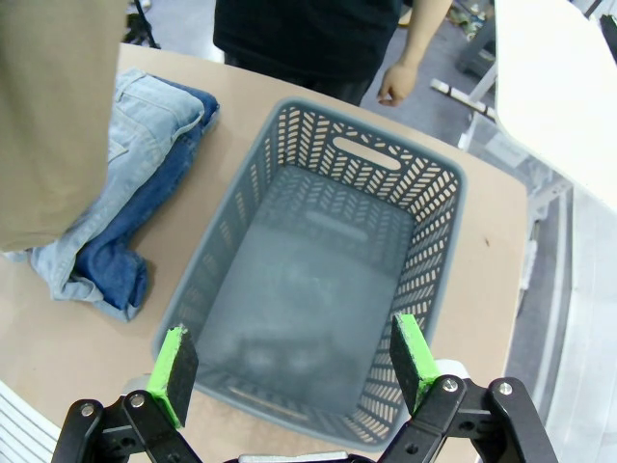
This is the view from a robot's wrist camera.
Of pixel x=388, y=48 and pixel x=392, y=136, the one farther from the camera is pixel x=388, y=48.
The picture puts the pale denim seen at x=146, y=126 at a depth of 14.1 inches.
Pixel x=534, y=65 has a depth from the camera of 26.4 inches.
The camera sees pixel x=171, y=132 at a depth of 14.6 inches.
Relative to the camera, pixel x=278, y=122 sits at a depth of 14.3 inches.
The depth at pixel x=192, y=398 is 14.3 inches.
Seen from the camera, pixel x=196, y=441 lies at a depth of 13.6 inches.
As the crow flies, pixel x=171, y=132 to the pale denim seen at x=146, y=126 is 1.2 inches.
